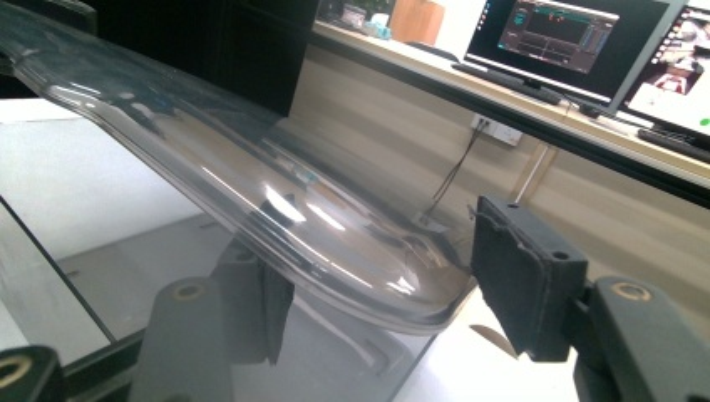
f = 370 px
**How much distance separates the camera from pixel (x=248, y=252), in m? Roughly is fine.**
0.09m from the camera.

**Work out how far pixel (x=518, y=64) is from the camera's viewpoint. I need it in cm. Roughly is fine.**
About 150cm from the camera.

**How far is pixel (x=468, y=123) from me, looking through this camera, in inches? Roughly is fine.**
Pixel (x=468, y=123) sits about 52in away.

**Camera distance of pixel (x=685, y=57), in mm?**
Close to 1195mm.

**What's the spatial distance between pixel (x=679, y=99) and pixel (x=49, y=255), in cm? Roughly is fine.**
It comes to 168cm.

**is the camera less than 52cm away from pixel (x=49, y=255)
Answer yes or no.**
Yes

